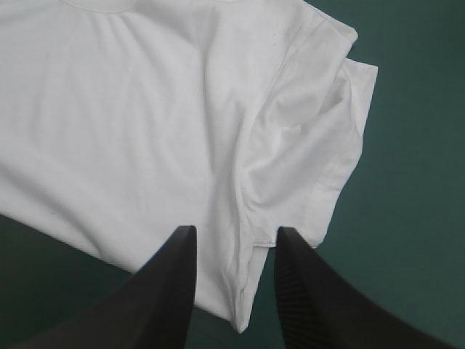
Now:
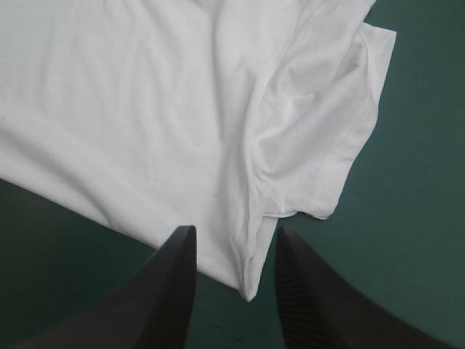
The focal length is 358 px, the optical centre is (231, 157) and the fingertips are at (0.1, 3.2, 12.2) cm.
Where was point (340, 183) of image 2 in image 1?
[328, 212]
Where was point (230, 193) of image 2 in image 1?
[221, 223]
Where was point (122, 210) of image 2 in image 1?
[113, 241]
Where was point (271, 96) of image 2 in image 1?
[260, 128]
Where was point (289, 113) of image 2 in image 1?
[277, 144]
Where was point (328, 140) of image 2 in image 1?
[316, 170]
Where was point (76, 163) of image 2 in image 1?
[68, 195]
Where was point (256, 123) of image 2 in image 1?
[245, 154]
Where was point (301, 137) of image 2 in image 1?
[290, 167]
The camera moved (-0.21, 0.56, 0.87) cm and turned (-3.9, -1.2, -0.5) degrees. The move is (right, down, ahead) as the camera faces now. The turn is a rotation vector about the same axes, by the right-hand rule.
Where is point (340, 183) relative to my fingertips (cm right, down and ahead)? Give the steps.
Match in image 1: (328, 212)
Lens distortion: small
With the camera's turn undone = (328, 212) rotated by (3.9, 1.2, 0.5) degrees = (335, 188)
Shift in x = 335 - 340 = -5 px, too small to triangulate
Depth by eye ~ 30.8 cm
Right of the camera = (x - centre x) * depth / focal length = (340 - 231) * 30.8 / 358 = 9.4 cm
Down from the camera = (y - centre y) * depth / focal length = (183 - 157) * 30.8 / 358 = 2.2 cm
From the fingertips = (right, down, depth) - fingertips = (9.4, 2.2, 30.8) - (0.1, 3.2, 12.2) = (9.3, -1.0, 18.6) cm
Would the fingertips close on that exact spot? no
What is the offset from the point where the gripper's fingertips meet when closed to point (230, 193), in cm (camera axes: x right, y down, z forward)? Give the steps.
Match in image 1: (221, 223)
Lens distortion: small
With the camera's turn undone = (221, 223) rotated by (3.9, 1.2, 0.5) degrees = (228, 198)
Shift in y = 198 - 193 = 5 px, too small to triangulate
Depth by eye ~ 30.4 cm
Right of the camera = (x - centre x) * depth / focal length = (230 - 231) * 30.4 / 358 = -0.1 cm
Down from the camera = (y - centre y) * depth / focal length = (193 - 157) * 30.4 / 358 = 3.1 cm
From the fingertips = (right, down, depth) - fingertips = (-0.1, 3.1, 30.4) - (0.1, 3.2, 12.2) = (-0.2, -0.1, 18.2) cm
Would the fingertips close on that exact spot? no
